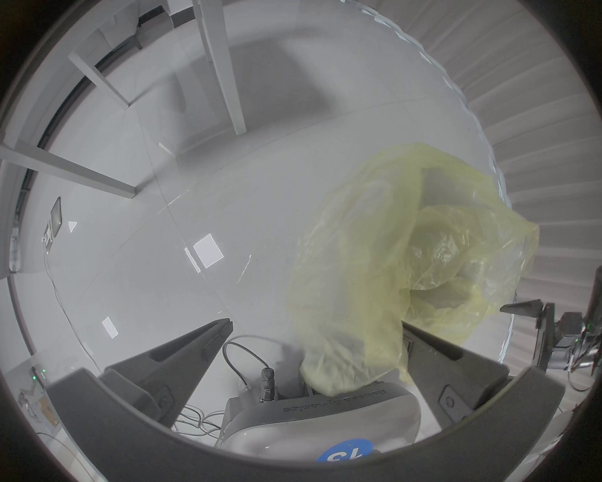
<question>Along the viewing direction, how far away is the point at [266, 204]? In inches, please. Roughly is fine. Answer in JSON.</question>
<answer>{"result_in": 14}</answer>
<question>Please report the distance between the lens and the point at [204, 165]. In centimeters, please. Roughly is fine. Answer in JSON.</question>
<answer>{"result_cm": 33}</answer>
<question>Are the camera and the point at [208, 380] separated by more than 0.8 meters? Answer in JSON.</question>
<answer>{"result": false}</answer>
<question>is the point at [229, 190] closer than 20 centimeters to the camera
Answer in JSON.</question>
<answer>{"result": false}</answer>
